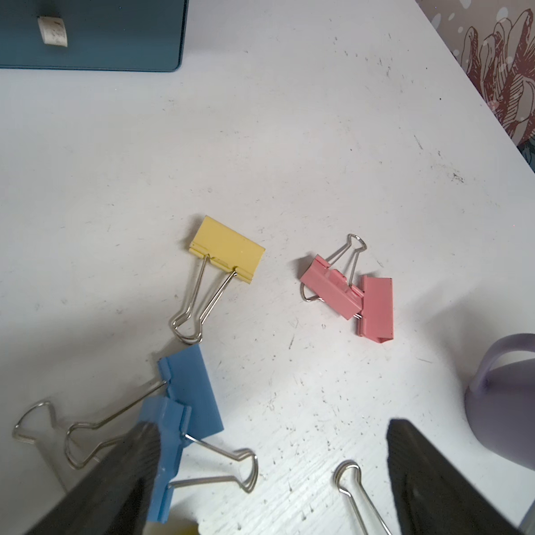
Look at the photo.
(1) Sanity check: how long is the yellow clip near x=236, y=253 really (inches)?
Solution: 2.0 inches
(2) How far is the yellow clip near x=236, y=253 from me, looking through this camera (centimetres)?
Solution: 22.4 centimetres
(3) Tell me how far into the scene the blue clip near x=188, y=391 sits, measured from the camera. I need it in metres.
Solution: 0.183 metres
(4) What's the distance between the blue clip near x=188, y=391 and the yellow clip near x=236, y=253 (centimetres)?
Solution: 9.3 centimetres
